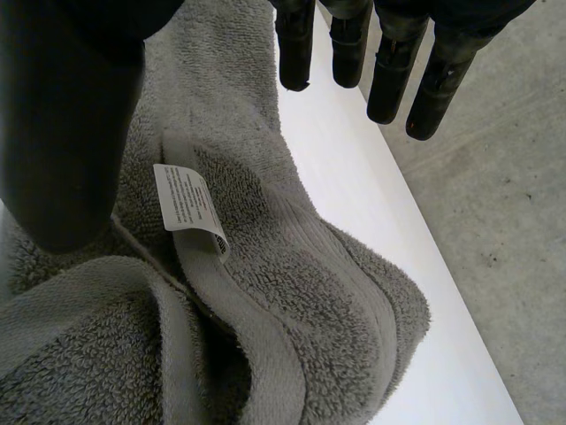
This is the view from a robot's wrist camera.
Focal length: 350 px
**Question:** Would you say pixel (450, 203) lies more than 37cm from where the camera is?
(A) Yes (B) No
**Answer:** (A) Yes

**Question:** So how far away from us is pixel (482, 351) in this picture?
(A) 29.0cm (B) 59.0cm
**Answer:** (B) 59.0cm

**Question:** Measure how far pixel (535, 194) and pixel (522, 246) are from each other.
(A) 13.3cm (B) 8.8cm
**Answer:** (B) 8.8cm

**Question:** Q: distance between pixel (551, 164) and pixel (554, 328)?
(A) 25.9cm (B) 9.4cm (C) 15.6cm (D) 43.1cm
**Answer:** (A) 25.9cm

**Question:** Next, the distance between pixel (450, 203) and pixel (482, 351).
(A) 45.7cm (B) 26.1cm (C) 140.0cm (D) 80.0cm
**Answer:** (B) 26.1cm

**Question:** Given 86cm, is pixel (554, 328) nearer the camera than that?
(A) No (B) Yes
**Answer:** (B) Yes

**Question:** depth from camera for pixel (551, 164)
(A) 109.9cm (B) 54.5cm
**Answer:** (B) 54.5cm

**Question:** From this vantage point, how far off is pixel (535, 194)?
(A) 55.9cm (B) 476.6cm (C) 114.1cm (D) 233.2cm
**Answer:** (A) 55.9cm

